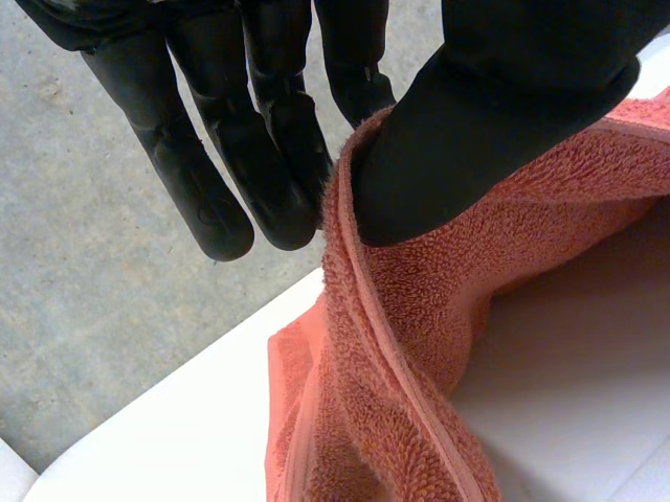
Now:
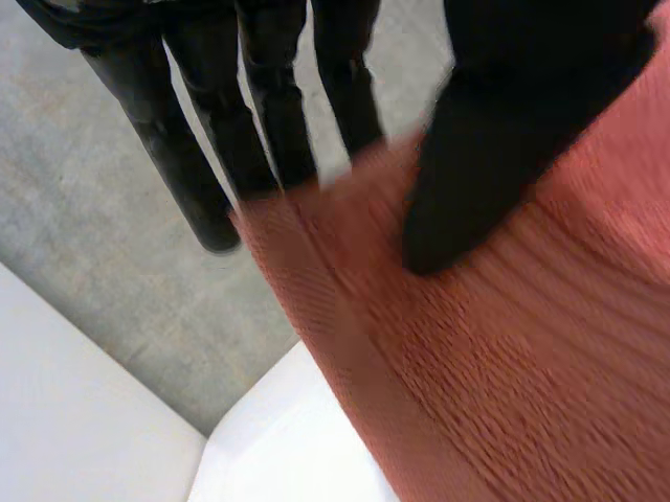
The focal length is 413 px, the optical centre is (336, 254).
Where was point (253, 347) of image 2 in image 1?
[105, 390]
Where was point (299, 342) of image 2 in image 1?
[150, 390]
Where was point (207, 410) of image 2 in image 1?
[46, 446]
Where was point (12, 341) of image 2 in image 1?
out of view
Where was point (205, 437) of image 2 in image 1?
[37, 474]
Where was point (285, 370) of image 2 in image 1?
[128, 416]
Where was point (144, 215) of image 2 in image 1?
[19, 259]
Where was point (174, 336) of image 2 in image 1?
[26, 373]
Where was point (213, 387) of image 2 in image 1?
[57, 425]
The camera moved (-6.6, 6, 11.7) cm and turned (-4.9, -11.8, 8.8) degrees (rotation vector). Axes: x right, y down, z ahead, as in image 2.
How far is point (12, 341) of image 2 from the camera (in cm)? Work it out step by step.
Same point in image 1: out of view, so can't triangulate
Estimated depth ≈ 39.8 cm
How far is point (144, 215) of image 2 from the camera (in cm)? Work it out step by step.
Same point in image 1: (19, 259)
Lens distortion: small
Corrected for the turn = (19, 259) rotated by (4.9, 11.8, -8.8) degrees = (139, 262)
Parallax in y = 262 - 215 = 47 px
Pixels from centre = 262 - 254 = 8 px
Depth = (focal length · move down - pixels from centre · move ahead) / parallax = (413 · 6 - 8 · 11.7) / 47 = (2478 - 93.6) / 47 = 2384.4 / 47 = 50.7 cm
